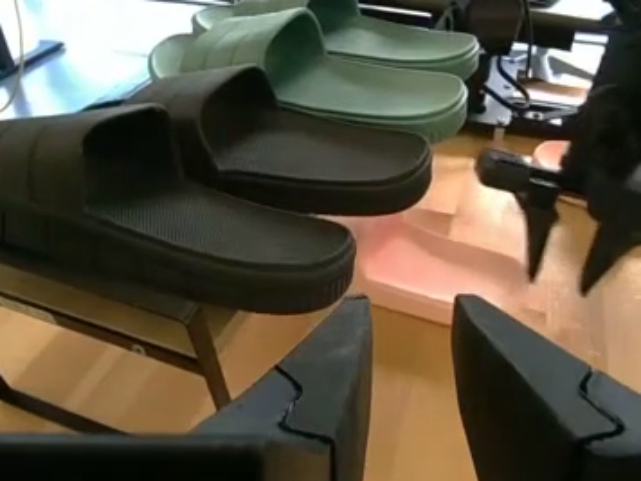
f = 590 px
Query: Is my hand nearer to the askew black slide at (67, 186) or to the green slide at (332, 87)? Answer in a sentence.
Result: Given the askew black slide at (67, 186) and the green slide at (332, 87), the closer one to the gripper is the askew black slide.
